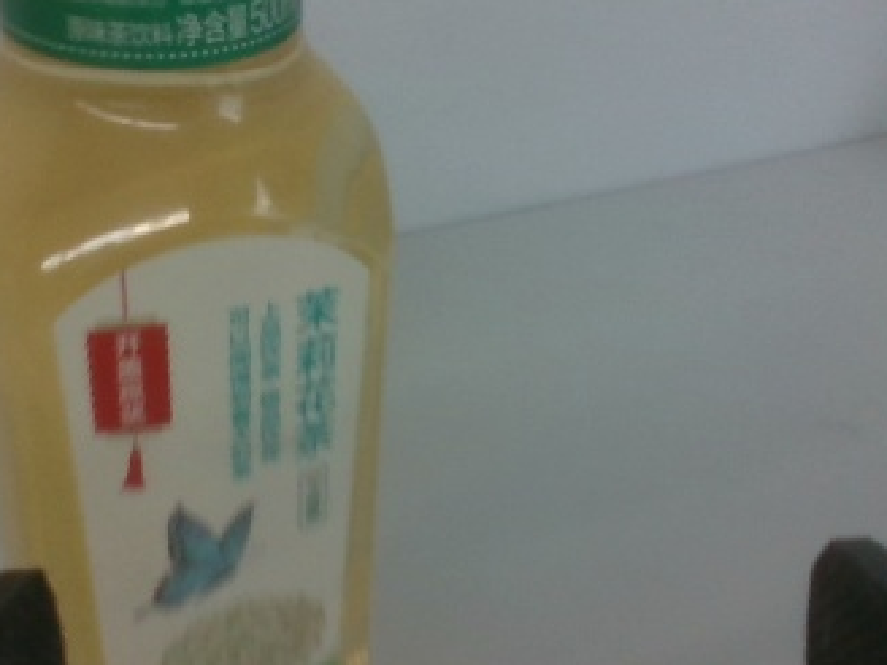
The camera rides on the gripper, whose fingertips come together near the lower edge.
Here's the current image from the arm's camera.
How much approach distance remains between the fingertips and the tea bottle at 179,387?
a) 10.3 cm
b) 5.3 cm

b

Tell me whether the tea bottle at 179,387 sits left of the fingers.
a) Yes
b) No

a

